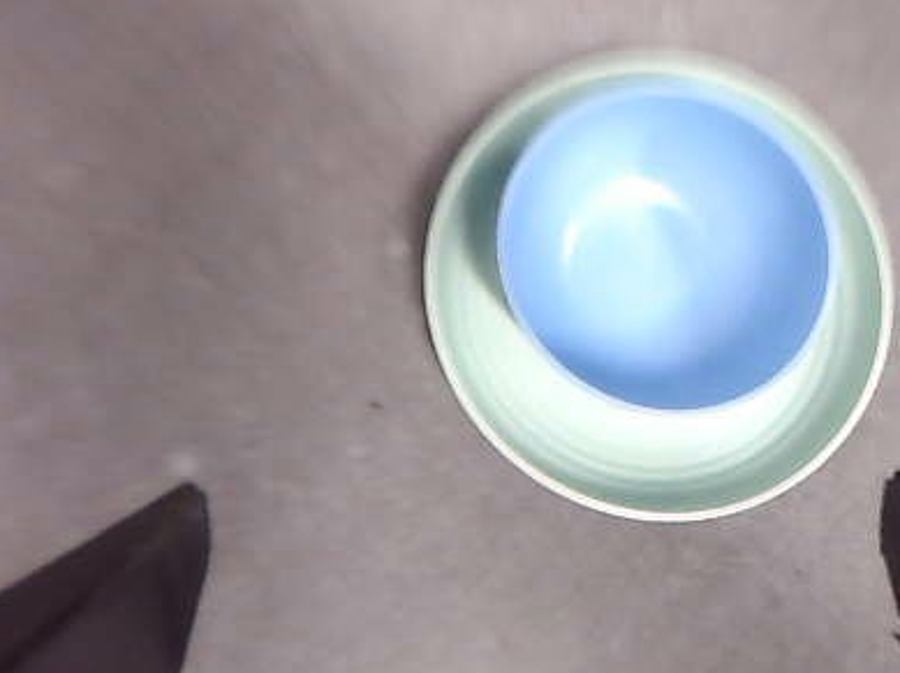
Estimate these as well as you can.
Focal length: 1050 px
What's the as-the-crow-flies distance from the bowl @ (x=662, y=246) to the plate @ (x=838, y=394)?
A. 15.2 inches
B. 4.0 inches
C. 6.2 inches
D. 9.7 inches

B

